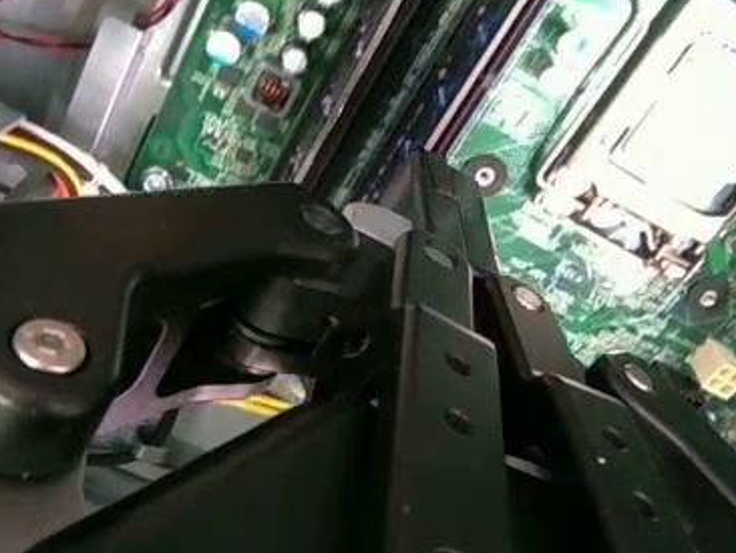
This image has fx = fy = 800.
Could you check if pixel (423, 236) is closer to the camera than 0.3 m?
yes

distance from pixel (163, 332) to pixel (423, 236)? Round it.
Straight-line distance, pixel (163, 332) to pixel (423, 236): 0.04 m.

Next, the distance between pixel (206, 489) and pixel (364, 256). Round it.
The 3D distance between pixel (206, 489) and pixel (364, 256) comes to 0.06 m.

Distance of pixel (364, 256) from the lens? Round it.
The distance from the camera to pixel (364, 256) is 0.12 m.

